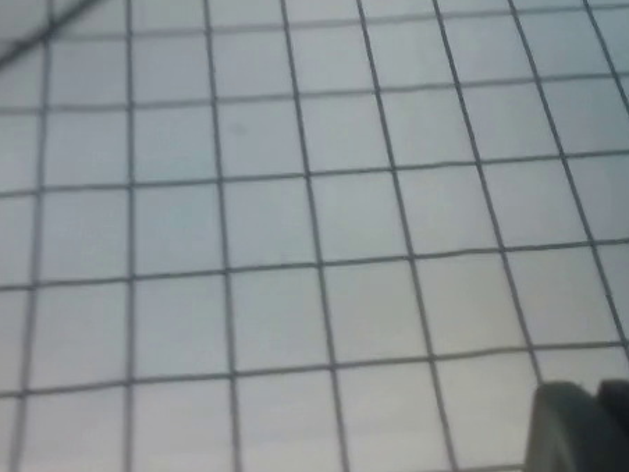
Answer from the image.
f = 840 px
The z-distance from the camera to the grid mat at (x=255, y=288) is 40.2 cm.
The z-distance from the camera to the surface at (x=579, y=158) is 45.5 cm.
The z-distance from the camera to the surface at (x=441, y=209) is 43.3 cm.
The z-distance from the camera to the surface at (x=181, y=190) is 43.1 cm.
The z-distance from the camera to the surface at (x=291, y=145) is 45.0 cm.
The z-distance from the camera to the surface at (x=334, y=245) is 41.7 cm.
